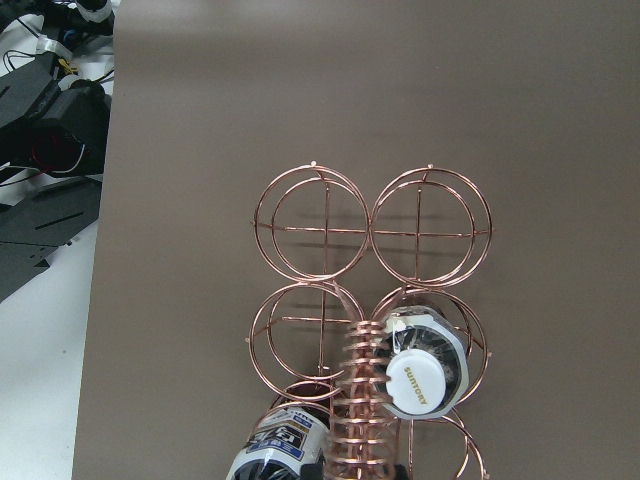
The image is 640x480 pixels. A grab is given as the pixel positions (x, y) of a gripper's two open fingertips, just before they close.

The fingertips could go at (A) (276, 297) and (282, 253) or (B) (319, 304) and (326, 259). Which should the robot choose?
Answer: B

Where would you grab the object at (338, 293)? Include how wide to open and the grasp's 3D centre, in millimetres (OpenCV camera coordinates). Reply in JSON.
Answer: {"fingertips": [[324, 301], [330, 260]], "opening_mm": 41, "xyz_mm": [7, 38, 463]}

